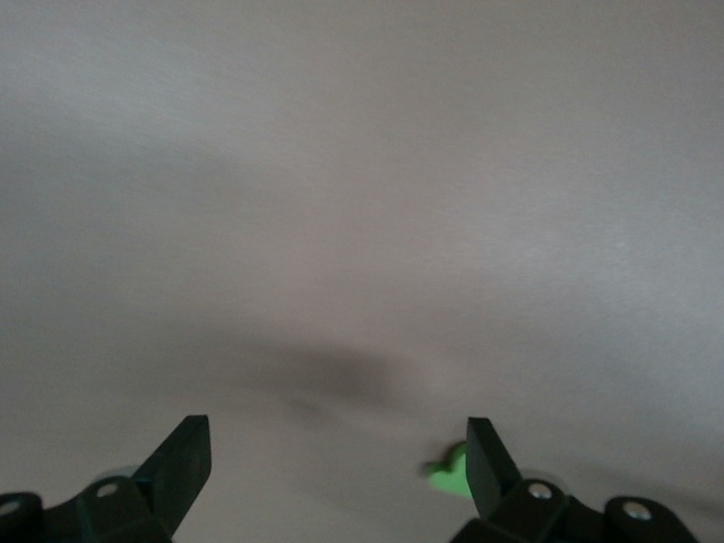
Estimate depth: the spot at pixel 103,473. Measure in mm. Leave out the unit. 192
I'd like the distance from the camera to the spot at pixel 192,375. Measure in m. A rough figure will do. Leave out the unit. 0.19
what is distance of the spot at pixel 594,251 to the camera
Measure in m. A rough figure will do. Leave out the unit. 0.19
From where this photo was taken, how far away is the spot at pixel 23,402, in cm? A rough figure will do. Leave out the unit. 19
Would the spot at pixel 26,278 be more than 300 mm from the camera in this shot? no
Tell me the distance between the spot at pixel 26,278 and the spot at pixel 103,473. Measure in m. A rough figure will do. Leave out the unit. 0.09
